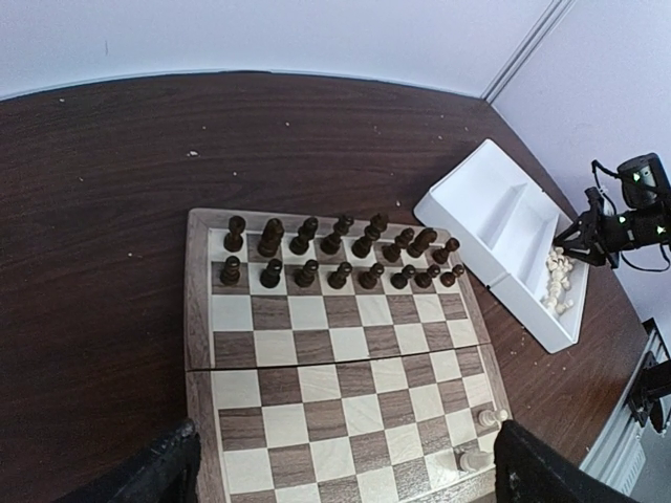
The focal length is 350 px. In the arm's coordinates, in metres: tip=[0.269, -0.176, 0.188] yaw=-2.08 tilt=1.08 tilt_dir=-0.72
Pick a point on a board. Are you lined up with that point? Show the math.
Board: at (331, 395)
Where the gripper would land, going straight down: (266, 461)
Error right in the picture ≈ 0.046 m
Error up in the picture ≈ 0.053 m
Picture right, in the arm's axes = (cos(yaw), sin(yaw)) = (cos(-2.08), sin(-2.08)) = (-0.487, -0.873)
Picture up, in the arm's axes = (-sin(yaw), cos(yaw)) = (0.873, -0.487)
Move = error right · picture right + error up · picture up = 0.046 · (-0.487, -0.873) + 0.053 · (0.873, -0.487) = (0.024, -0.066) m
Goal = tip + move = (0.269, -0.176) + (0.024, -0.066) = (0.293, -0.242) m
Length of the move = √(0.024² + (-0.066)²) = 0.070 m
Lined up (within 0.02 m)? 0.070 ≥ 0.02, so no
